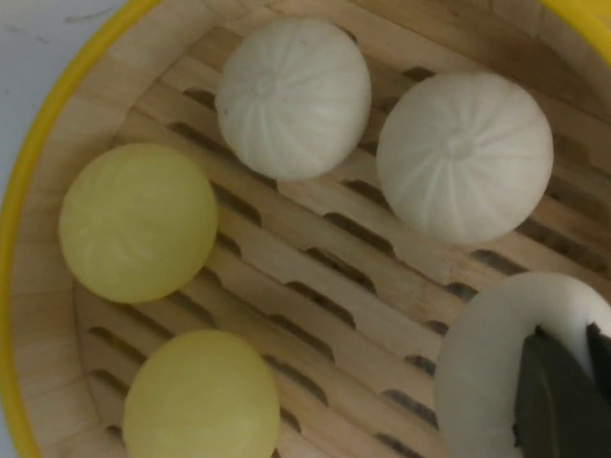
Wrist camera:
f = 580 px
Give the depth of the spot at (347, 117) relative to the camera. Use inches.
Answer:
about 7.0 in
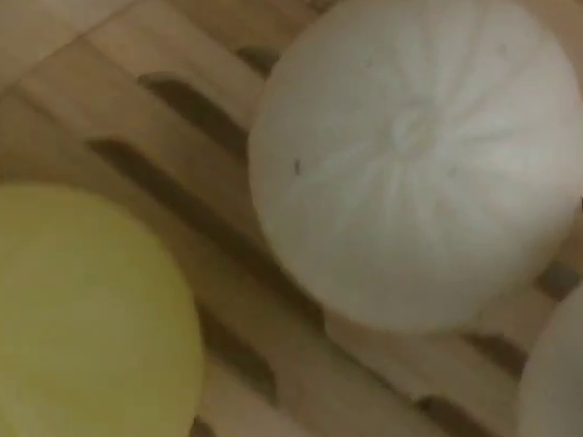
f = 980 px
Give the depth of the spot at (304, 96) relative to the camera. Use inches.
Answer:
about 5.5 in
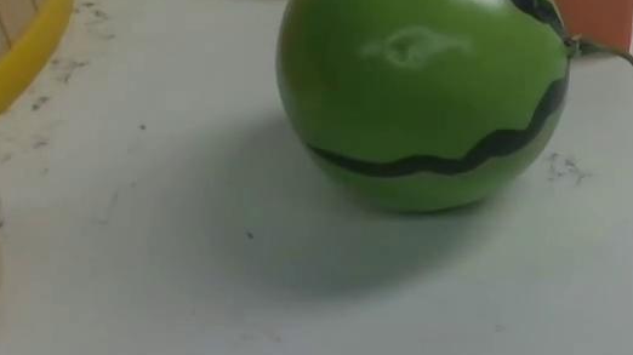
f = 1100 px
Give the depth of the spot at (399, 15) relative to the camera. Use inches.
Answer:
about 9.7 in
